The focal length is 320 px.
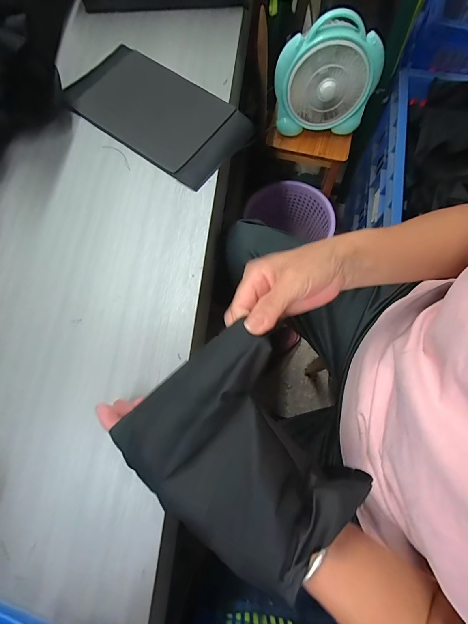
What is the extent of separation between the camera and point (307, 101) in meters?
0.783

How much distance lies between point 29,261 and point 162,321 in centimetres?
19.8

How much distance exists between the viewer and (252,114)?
0.793 meters

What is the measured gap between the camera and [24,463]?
1.212ft

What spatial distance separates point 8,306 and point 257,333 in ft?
1.149

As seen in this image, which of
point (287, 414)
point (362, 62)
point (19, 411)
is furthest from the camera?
point (287, 414)

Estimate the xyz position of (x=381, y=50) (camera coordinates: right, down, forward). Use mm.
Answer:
(315, -562, 683)

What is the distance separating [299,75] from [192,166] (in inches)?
19.05

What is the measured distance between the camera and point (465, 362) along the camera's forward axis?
23.8 cm

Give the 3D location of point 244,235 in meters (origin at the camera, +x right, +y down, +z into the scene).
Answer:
(0.017, -0.122, 0.511)

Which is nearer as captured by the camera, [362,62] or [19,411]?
[19,411]

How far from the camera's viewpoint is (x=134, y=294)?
1.392 feet

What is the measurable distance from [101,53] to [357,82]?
552 millimetres

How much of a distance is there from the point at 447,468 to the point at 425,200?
73.3 cm

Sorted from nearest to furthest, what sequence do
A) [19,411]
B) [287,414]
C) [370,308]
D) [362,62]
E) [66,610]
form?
[66,610] → [19,411] → [370,308] → [362,62] → [287,414]

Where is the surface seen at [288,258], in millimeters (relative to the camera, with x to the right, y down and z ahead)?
(49, -48, 289)

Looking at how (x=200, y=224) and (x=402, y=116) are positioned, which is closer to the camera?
(x=200, y=224)

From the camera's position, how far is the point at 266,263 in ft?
0.956

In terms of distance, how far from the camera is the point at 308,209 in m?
1.013

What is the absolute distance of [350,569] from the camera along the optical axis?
273 millimetres

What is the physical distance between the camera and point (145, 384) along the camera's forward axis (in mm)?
384

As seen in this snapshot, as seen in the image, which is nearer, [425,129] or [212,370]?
[212,370]

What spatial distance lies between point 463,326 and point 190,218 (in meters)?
0.349
